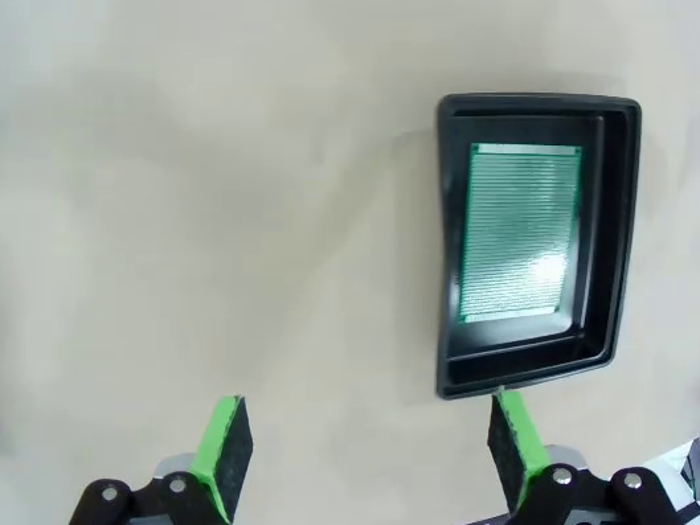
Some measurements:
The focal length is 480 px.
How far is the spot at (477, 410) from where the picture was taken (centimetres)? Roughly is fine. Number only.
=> 35
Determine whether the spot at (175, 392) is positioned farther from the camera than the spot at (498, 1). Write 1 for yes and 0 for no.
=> 1
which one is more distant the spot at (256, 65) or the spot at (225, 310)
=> spot at (225, 310)
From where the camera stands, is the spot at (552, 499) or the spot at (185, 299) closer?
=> spot at (552, 499)
